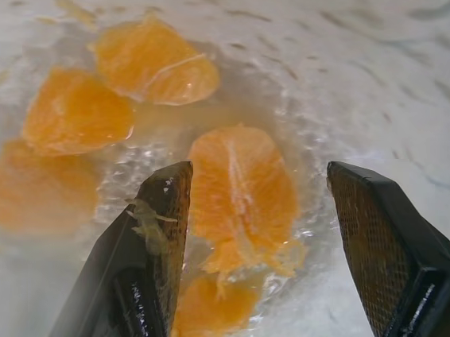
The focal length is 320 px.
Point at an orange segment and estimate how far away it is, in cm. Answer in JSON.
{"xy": [76, 116], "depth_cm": 9.5}
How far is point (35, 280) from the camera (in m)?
0.134
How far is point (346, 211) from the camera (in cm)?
9.4
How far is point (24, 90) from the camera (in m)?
0.115
